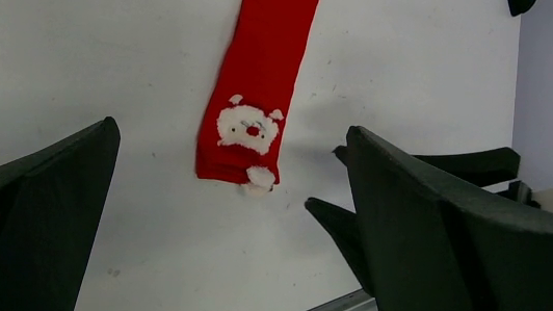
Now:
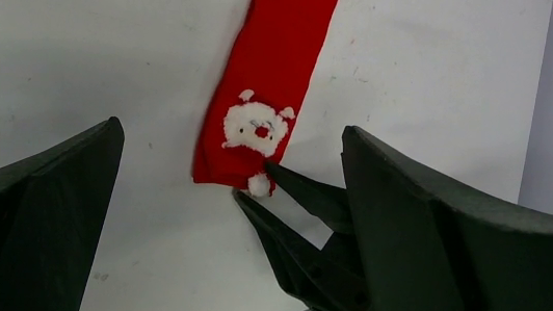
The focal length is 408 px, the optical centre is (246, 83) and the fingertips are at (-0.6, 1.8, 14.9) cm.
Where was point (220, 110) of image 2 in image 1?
[213, 113]
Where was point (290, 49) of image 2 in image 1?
[274, 60]
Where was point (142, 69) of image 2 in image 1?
[145, 88]
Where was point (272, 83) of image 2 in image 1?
[260, 89]
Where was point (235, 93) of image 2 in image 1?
[225, 97]
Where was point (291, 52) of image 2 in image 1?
[275, 62]
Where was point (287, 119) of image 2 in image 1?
[277, 120]
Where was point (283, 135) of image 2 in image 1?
[275, 135]
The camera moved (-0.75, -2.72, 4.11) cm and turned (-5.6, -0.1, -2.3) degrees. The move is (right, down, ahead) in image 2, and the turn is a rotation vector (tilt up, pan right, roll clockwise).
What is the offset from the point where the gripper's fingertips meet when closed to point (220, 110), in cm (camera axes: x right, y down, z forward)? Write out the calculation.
In image 1: (213, 113)
Lens distortion: small
Corrected for the turn = (213, 113) rotated by (5.6, 0.1, 2.3) degrees = (213, 72)
Disparity in y = 72 - 110 = -38 px
Pixels from centre = 72 - 83 = -11 px
Depth = (focal length * move down - pixels from centre * move ahead) / disparity = (408 * (-2.72) - (-11) * 4.11) / (-38) = (-1109.76 - (-45.21)) / (-38) = -1064.55 / (-38) = 28.0 cm
Right of the camera = (x - centre x) * depth / focal length = (220 - 246) * 28.0 / 408 = -1.8 cm
Down from the camera = (y - centre y) * depth / focal length = (110 - 83) * 28.0 / 408 = 1.9 cm
From the fingertips = (right, down, depth) - fingertips = (-1.8, 1.9, 28.0) - (-0.6, 1.8, 14.9) = (-1.2, 0.1, 13.1) cm
Would closing now pinch that exact spot? no
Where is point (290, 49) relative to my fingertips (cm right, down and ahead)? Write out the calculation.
In image 1: (274, 60)
Lens distortion: small
Corrected for the turn = (274, 60) rotated by (5.6, 0.1, 2.3) degrees = (277, 21)
Disparity in y = 21 - 49 = -28 px
Pixels from centre = 21 - 83 = -62 px
Depth = (focal length * move down - pixels from centre * move ahead) / disparity = (408 * (-2.72) - (-62) * 4.11) / (-28) = (-1109.76 - (-254.82)) / (-28) = -854.94 / (-28) = 30.5 cm
Right of the camera = (x - centre x) * depth / focal length = (290 - 246) * 30.5 / 408 = 3.3 cm
Down from the camera = (y - centre y) * depth / focal length = (49 - 83) * 30.5 / 408 = -2.5 cm
From the fingertips = (right, down, depth) - fingertips = (3.3, -2.5, 30.5) - (-0.6, 1.8, 14.9) = (3.9, -4.3, 15.6) cm
Would closing now pinch that exact spot? no
